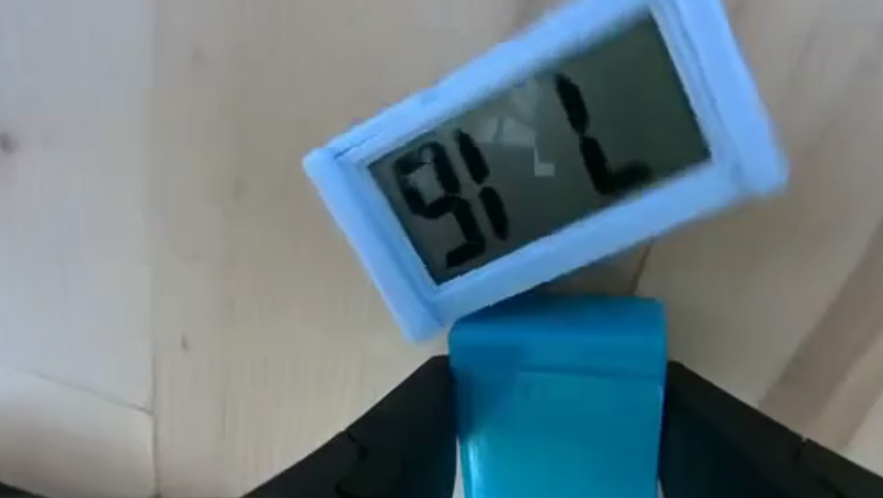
**Question:** if the fingers only open to 0.8 cm, is the grey display too wide for them?
Options: No | Yes
**Answer:** Yes

**Question:** For moving the blue block near (557, 359) to the grey display, state the direction in the image: up or down.
Options: down | up
**Answer:** up

